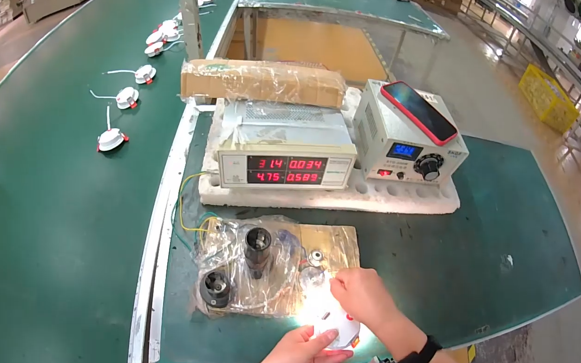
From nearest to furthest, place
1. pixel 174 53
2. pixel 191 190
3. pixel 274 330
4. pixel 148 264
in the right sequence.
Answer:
pixel 274 330
pixel 148 264
pixel 191 190
pixel 174 53

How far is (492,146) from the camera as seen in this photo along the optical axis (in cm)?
76.7

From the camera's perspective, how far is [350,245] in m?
0.495

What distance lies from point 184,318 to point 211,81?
16.12 inches

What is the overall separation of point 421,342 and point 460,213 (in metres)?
0.402

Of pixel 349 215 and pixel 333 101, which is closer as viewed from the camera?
pixel 333 101

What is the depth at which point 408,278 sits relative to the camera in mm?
476

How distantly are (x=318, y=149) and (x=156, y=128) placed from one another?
1.546ft

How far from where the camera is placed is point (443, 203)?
560 millimetres

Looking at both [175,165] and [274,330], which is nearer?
[274,330]

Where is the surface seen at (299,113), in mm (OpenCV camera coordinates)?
(16, -118, 485)

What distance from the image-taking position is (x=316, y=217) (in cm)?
54.7

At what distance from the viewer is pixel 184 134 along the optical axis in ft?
2.109

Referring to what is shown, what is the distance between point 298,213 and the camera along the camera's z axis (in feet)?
1.787

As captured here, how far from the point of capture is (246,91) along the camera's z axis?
0.482 m

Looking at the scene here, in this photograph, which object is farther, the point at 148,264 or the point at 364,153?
the point at 364,153

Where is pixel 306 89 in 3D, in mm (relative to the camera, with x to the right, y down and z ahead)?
(29, -165, 492)

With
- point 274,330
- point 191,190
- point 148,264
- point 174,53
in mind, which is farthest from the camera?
point 174,53

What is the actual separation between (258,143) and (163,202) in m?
0.255

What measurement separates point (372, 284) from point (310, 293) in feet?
0.385

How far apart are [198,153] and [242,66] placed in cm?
21.9

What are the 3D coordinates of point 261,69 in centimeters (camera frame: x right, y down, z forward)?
(-5.2, -20.3, 48.6)

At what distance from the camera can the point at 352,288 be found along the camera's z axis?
0.363m
